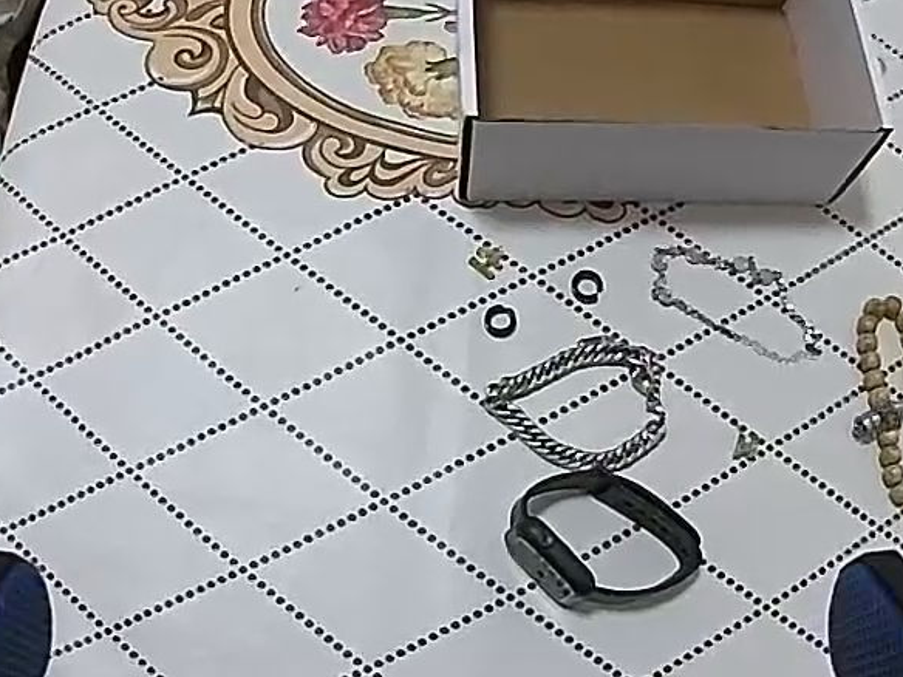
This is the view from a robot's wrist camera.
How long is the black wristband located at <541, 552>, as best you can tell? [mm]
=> 78
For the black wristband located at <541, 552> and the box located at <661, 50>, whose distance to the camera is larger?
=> box
